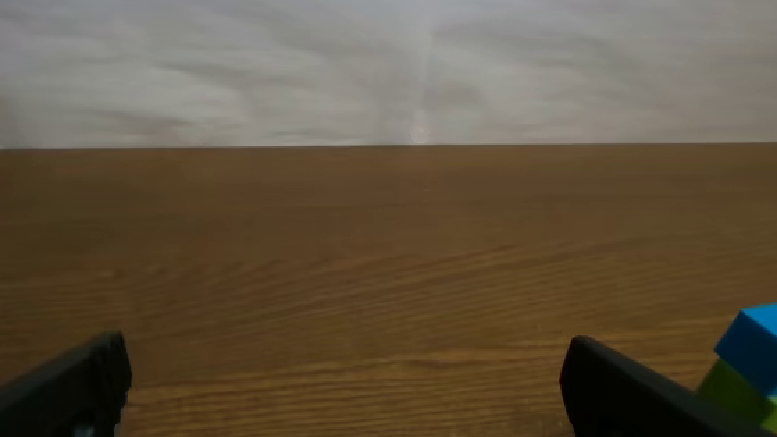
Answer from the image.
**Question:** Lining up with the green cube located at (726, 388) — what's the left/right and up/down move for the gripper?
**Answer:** Right by 19.0 centimeters and down by 11.4 centimeters.

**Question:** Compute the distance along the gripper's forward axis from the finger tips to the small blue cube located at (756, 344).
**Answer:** ~10.0 centimeters.

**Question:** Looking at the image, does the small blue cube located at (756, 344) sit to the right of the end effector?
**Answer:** Yes.

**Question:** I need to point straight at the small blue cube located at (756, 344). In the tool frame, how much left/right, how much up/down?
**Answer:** Right by 19.1 centimeters and down by 8.2 centimeters.

